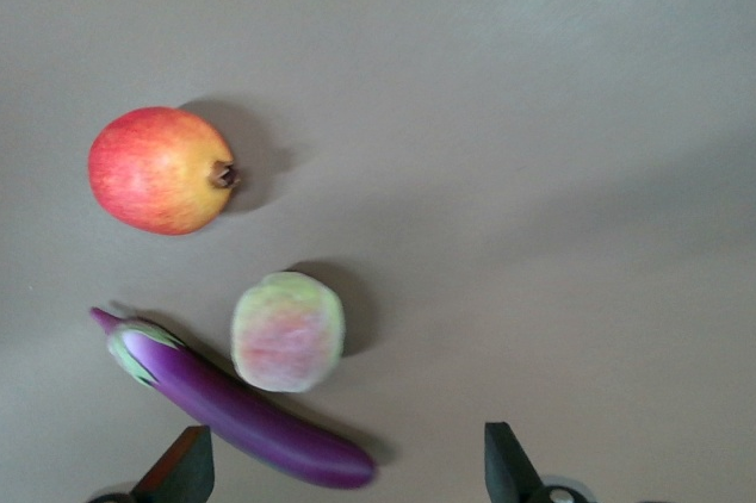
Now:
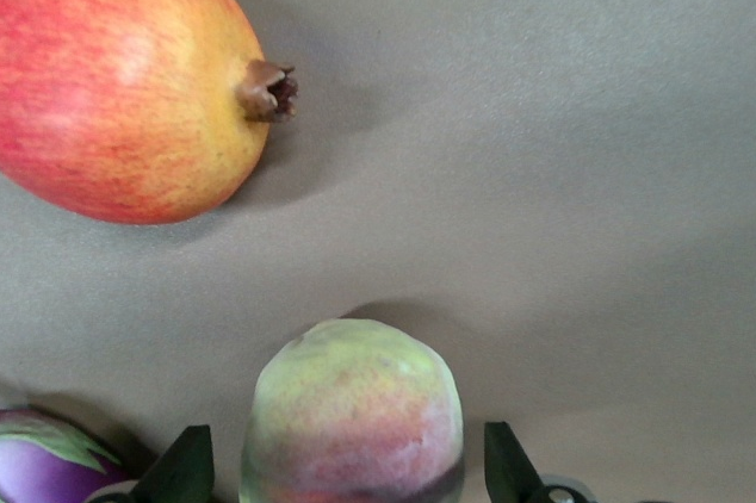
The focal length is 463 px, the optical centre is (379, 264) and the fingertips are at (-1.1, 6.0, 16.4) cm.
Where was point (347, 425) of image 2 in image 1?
[268, 322]
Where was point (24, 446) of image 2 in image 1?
[138, 335]
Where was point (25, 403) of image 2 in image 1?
[135, 315]
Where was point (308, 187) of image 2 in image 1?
[261, 202]
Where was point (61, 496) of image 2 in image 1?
[158, 357]
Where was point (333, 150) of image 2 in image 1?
[271, 182]
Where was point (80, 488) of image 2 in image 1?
[167, 355]
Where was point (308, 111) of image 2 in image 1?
[256, 162]
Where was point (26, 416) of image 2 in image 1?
[136, 321]
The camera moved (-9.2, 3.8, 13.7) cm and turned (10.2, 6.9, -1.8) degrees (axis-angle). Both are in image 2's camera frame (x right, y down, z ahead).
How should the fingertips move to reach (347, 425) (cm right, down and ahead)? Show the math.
In image 1: (268, 322)
Lens distortion: small
Without the rotation = (268, 322) rotated by (-10.2, -6.9, 1.8) degrees = (198, 408)
Parallax in x = 198 - 347 = -149 px
Pixels from centre = 198 - 379 = -181 px
Depth = (focal length × move right - pixels from centre × move ahead) / parallax = (463 × (-9.2) - (-181) × 13.7) / (-149) = (-4259.6 - (-2479.7)) / (-149) = -1779.9 / (-149) = 11.9 cm
Right of the camera = (x - centre x) × depth / focal length = (347 - 379) × 11.9 / 463 = -0.8 cm
Down from the camera = (y - centre y) × depth / focal length = (425 - 264) × 11.9 / 463 = 4.1 cm
From the fingertips = (right, down, depth) - fingertips = (-0.8, 4.1, 11.9) - (-1.1, 6.0, 16.4) = (0.3, -1.9, -4.5) cm
Would the fingertips close on that exact spot? no
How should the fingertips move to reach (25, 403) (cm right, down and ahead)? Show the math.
In image 1: (135, 315)
Lens distortion: small
Without the rotation = (135, 315) rotated by (-10.2, -6.9, 1.8) degrees = (44, 399)
Parallax in x = 44 - 25 = 19 px
Pixels from centre = 44 - 379 = -335 px
Depth = (focal length × move right - pixels from centre × move ahead) / parallax = (463 × (-9.2) - (-335) × 13.7) / 19 = (-4259.6 - (-4589.5)) / 19 = 329.9 / 19 = 17.4 cm
Right of the camera ≈ -13.5 cm
Down from the camera ≈ 5.3 cm
From the fingertips = (right, down, depth) - fingertips = (-13.5, 5.3, 17.4) - (-1.1, 6.0, 16.4) = (-12.4, -0.7, 1.0) cm
Would the fingertips close on that exact spot? no
